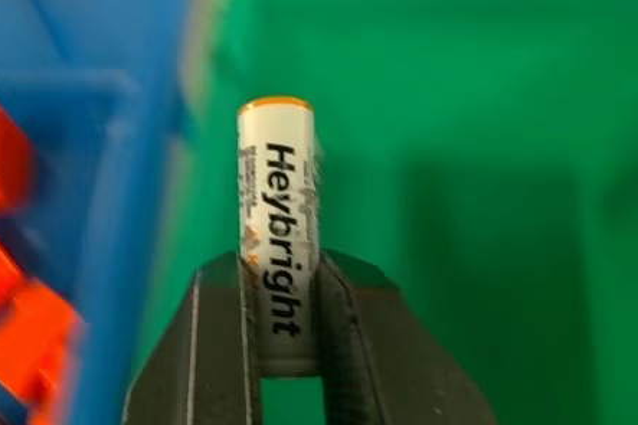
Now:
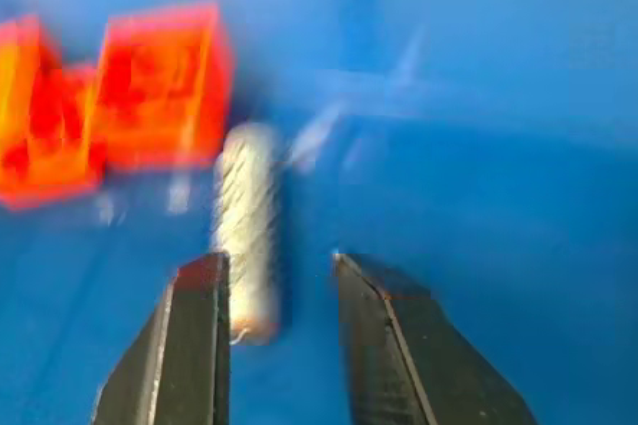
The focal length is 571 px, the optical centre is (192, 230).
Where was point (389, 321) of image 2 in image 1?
on the gripper
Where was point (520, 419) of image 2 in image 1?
on the gripper
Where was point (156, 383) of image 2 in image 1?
on the gripper
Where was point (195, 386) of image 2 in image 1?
on the gripper
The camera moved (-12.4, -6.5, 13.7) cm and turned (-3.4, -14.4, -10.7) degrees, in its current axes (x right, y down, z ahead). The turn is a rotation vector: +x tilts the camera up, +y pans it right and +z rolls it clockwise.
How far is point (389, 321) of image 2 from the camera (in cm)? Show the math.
Match in image 1: it moves with the camera, so can't triangulate
Estimated depth ≈ 7.3 cm
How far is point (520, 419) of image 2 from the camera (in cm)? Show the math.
Match in image 1: it moves with the camera, so can't triangulate
Estimated depth ≈ 6.1 cm
